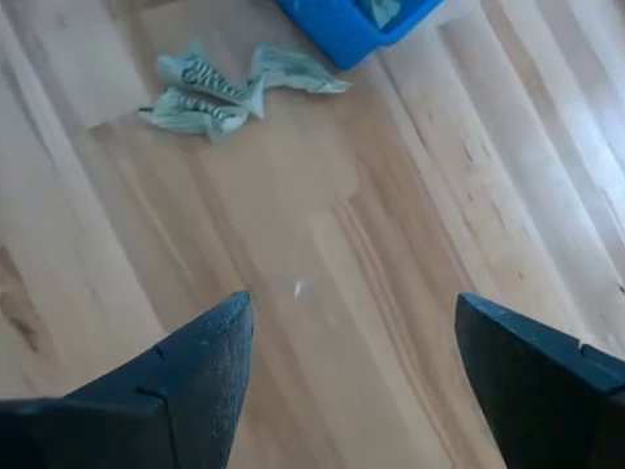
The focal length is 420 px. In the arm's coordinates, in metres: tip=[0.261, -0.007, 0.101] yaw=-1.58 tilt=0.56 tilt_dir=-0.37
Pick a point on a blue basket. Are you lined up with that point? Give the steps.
Blue basket: pixel (332, 20)
Going straight down, the gripper lands at: (293, 306)
Gap right in the picture ≈ 0.015 m
Gap up in the picture ≈ 0.147 m
Picture right, in the arm's axes = (cos(yaw), sin(yaw)) = (cos(-1.58), sin(-1.58)) = (-0.009, -1.000)
Picture up, in the arm's axes = (-sin(yaw), cos(yaw)) = (1.000, -0.009)
Move = gap right * picture right + gap up * picture up = 0.015 * (-0.009, -1.000) + 0.147 * (1.000, -0.009) = (0.147, -0.016) m
Goal = tip + move = (0.261, -0.007) + (0.147, -0.016) = (0.408, -0.023) m
Distance to move = sqrt(0.147^2 + (-0.016)^2) = 0.148 m
Lined up (within 0.02 m)? 0.148 >= 0.02, so no
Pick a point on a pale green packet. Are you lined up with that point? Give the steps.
Pale green packet: pixel (289, 69)
Going straight down, the gripper lands at: (293, 306)
Gap right in the picture ≈ -0.005 m
Gap up in the picture ≈ 0.127 m
Picture right, in the arm's axes = (cos(yaw), sin(yaw)) = (cos(-1.58), sin(-1.58)) = (-0.009, -1.000)
Picture up, in the arm's axes = (-sin(yaw), cos(yaw)) = (1.000, -0.009)
Move = gap right * picture right + gap up * picture up = -0.005 * (-0.009, -1.000) + 0.127 * (1.000, -0.009) = (0.127, 0.004) m
Goal = tip + move = (0.261, -0.007) + (0.127, 0.004) = (0.388, -0.003) m
Distance to move = sqrt(0.127^2 + 0.004^2) = 0.127 m
Lined up (within 0.02 m)? 0.127 >= 0.02, so no
